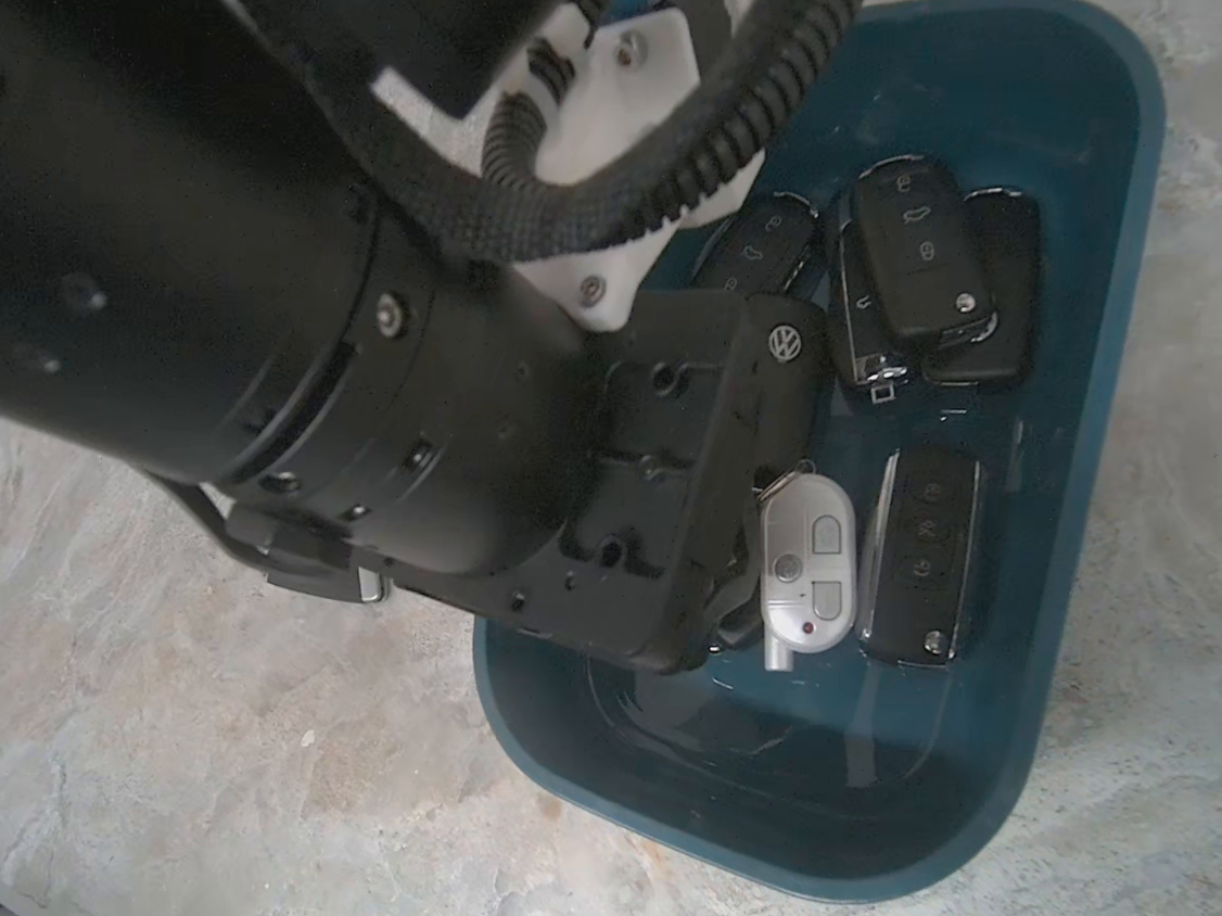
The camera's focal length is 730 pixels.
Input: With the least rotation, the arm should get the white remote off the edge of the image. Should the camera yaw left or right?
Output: left
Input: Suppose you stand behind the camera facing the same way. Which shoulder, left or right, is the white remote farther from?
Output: left
